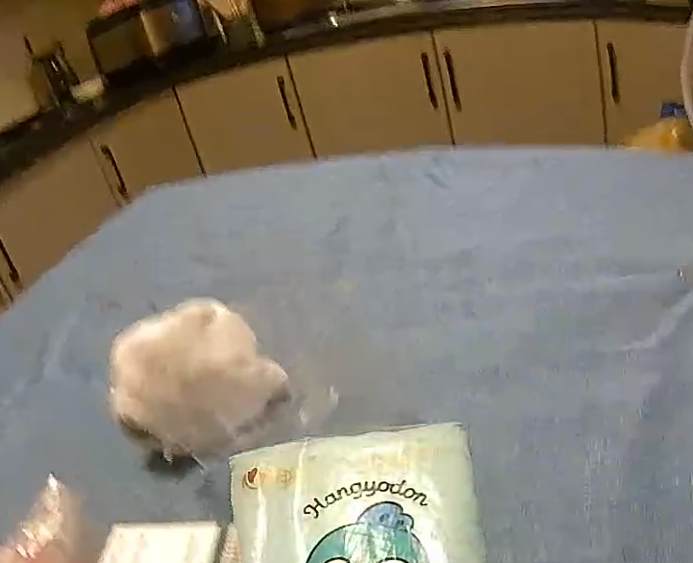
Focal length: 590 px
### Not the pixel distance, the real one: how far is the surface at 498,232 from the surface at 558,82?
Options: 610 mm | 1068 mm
1068 mm

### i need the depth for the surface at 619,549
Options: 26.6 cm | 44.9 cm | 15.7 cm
15.7 cm

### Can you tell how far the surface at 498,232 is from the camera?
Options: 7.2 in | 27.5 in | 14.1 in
14.1 in

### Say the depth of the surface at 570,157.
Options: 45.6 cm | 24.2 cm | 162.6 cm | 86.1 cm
45.6 cm

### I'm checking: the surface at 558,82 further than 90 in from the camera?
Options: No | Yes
No

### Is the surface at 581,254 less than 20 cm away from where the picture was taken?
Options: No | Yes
No

